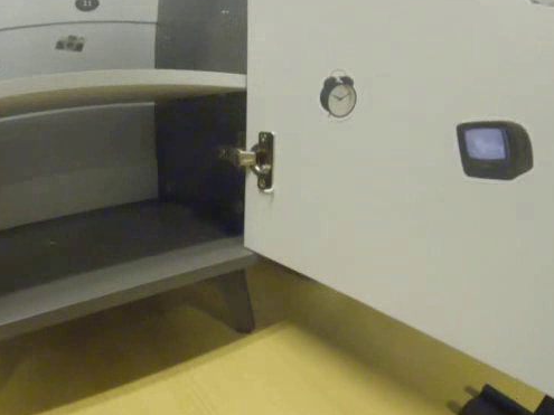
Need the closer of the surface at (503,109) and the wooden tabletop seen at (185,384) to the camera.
The surface at (503,109)
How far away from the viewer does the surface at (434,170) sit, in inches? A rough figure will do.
~8 in
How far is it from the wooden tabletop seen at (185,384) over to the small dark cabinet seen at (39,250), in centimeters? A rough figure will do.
~24 cm
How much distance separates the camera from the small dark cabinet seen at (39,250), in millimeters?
~345 mm
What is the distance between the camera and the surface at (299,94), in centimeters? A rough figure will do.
~29 cm
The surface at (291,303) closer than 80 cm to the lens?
Yes
